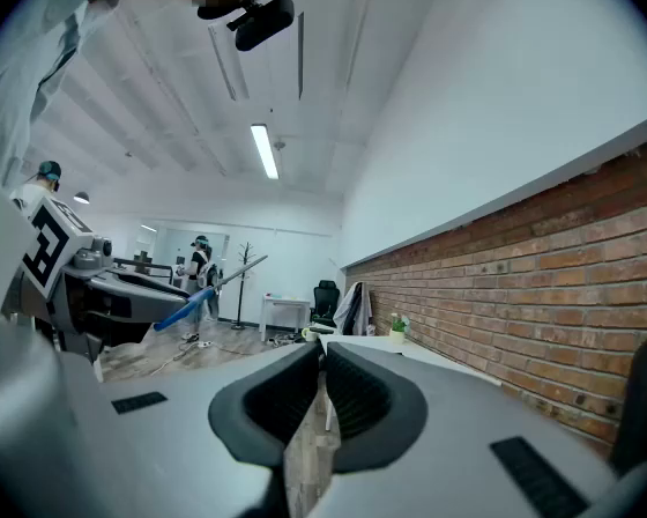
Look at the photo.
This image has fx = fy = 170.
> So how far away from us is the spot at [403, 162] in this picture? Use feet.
4.0 feet
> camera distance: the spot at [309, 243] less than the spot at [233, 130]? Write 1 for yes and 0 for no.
0
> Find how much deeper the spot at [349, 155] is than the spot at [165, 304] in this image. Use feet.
8.5 feet
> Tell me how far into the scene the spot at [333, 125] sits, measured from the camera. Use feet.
7.1 feet
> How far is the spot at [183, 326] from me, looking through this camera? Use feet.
9.2 feet
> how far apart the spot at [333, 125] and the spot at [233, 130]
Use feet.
5.9 feet
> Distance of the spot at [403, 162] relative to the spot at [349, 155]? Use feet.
6.0 feet
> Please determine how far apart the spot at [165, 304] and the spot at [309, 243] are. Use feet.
12.7 feet
